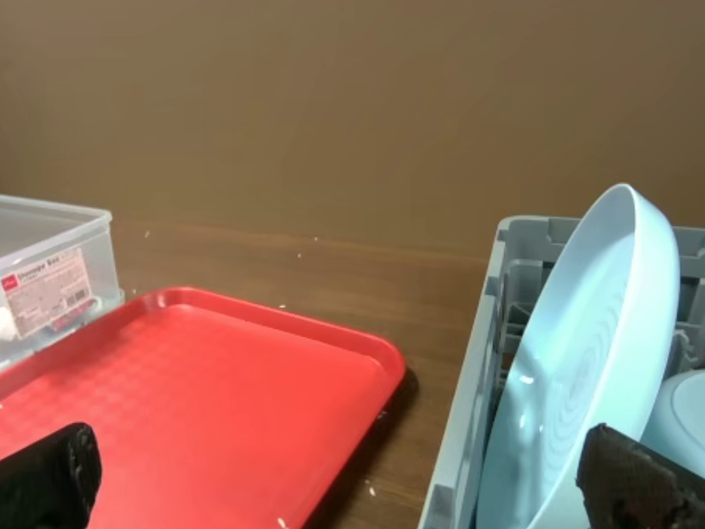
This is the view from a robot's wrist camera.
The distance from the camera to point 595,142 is 542mm.
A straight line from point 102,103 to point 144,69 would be 101mm long.
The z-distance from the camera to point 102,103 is 733mm.
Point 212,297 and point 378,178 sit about 257mm from each other.
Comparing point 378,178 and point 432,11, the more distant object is point 378,178.
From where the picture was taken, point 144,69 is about 685mm away.
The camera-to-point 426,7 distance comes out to 540mm.
